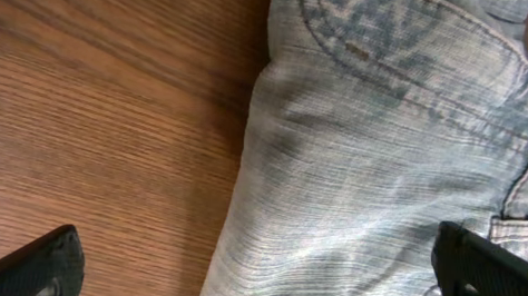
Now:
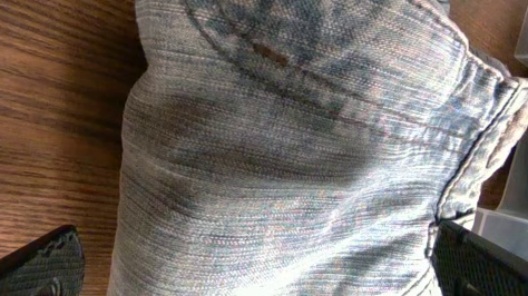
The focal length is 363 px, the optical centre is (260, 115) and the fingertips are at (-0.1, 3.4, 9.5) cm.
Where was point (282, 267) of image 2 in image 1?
[354, 214]
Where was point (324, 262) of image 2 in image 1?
[391, 227]
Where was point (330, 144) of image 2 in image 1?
[396, 117]
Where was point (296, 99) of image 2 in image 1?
[373, 83]
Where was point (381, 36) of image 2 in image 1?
[437, 41]
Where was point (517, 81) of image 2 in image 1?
out of view
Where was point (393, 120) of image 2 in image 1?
[450, 107]
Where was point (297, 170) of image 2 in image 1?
[371, 135]
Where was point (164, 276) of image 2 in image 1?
[271, 198]
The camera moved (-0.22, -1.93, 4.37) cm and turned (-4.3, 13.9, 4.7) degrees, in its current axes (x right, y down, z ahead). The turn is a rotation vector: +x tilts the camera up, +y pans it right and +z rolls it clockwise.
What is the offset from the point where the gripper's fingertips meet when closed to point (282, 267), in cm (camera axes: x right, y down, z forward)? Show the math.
Match in image 1: (354, 214)
Lens distortion: small
Corrected for the turn = (354, 214) rotated by (4.3, -13.9, -4.7) degrees = (269, 178)
Disparity in y = 178 − 267 = -89 px
Pixels from centre = 178 − 115 = 63 px
Depth = (focal length × move down − pixels from centre × move ahead) ÷ disparity = (363 × (-1.93) − 63 × 4.37) ÷ (-89) = (-700.59 − 275.31) ÷ (-89) = -975.9 ÷ (-89) = 11.0 cm
Right of the camera = (x − centre x) × depth ÷ focal length = (282 − 260) × 11.0 ÷ 363 = 0.7 cm
Down from the camera = (y − centre y) × depth ÷ focal length = (267 − 115) × 11.0 ÷ 363 = 4.6 cm
From the fingertips = (right, down, depth) − fingertips = (0.7, 4.6, 11.0) − (-0.1, 3.4, 9.5) = (0.8, 1.2, 1.5) cm
Between the fingers? maybe
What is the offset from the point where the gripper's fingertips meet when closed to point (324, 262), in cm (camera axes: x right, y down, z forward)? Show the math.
Match in image 1: (391, 227)
Lens distortion: small
Corrected for the turn = (391, 227) rotated by (4.3, -13.9, -4.7) degrees = (303, 186)
Disparity in y = 186 − 262 = -76 px
Pixels from centre = 186 − 115 = 71 px
Depth = (focal length × move down − pixels from centre × move ahead) ÷ disparity = (363 × (-1.93) − 71 × 4.37) ÷ (-76) = (-700.59 − 310.27) ÷ (-76) = -1010.86 ÷ (-76) = 13.3 cm
Right of the camera = (x − centre x) × depth ÷ focal length = (324 − 260) × 13.3 ÷ 363 = 2.3 cm
Down from the camera = (y − centre y) × depth ÷ focal length = (262 − 115) × 13.3 ÷ 363 = 5.4 cm
From the fingertips = (right, down, depth) − fingertips = (2.3, 5.4, 13.3) − (-0.1, 3.4, 9.5) = (2.4, 2.0, 3.8) cm
Between the fingers? no
